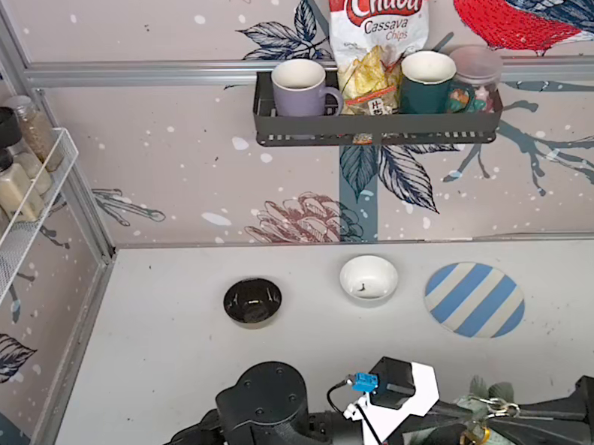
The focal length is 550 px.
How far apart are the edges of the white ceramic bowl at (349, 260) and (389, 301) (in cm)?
11.9
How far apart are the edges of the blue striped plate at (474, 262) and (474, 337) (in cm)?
18.1
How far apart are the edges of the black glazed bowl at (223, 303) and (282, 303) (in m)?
0.115
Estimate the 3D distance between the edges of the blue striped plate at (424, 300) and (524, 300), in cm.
20.7
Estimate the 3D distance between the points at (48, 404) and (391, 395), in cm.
87.1
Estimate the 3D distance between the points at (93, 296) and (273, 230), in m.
0.423
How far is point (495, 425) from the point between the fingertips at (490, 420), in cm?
0.6
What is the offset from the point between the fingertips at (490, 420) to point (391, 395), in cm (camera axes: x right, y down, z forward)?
-9.6, -3.7, -7.4
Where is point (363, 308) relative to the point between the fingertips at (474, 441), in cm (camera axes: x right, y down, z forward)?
-7.5, -10.1, 58.8
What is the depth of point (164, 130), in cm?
106.9
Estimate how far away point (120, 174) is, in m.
1.131
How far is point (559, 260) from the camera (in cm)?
120.6
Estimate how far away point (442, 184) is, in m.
1.202
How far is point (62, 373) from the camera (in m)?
1.082
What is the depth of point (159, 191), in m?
1.177
